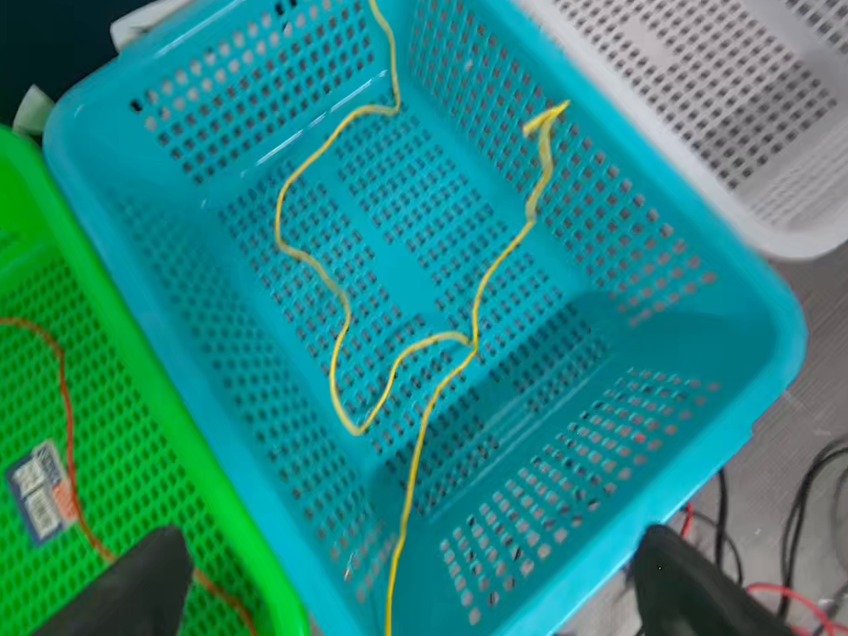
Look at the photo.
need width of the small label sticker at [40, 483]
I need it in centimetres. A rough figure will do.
3 cm
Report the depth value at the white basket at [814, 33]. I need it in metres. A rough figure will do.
0.37 m
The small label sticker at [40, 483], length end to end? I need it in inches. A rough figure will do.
2 in
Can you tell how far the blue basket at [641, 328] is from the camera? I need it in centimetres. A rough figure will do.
30 cm
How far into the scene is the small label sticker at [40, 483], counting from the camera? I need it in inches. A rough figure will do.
12 in
